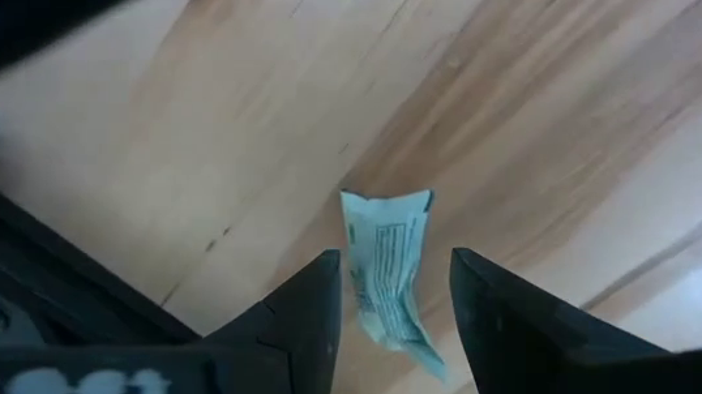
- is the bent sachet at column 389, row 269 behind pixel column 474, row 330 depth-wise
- Yes.
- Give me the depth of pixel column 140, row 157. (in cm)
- About 11.8 cm.
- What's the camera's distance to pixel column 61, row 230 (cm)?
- About 13.1 cm.
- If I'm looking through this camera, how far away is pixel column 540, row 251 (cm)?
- About 11.8 cm.
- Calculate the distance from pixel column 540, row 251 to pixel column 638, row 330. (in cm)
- About 4.3 cm.
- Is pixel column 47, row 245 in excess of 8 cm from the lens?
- Yes.
